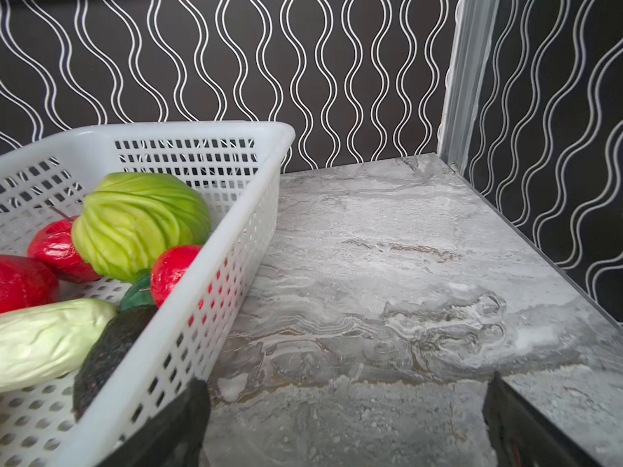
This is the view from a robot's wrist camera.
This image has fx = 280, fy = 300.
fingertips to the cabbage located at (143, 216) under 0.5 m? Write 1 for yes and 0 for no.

1

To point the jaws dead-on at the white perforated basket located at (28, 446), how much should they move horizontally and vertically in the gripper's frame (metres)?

0.194 m left, then 0.097 m down.

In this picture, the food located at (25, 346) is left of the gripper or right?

Left.

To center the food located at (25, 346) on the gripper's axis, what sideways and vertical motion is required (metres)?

0.200 m left, then 0.048 m down.

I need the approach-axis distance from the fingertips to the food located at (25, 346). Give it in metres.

0.066 m.

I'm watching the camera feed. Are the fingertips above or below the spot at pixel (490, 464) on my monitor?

Above.

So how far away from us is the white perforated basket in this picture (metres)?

0.169 m.

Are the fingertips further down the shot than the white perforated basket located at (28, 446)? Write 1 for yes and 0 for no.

0.

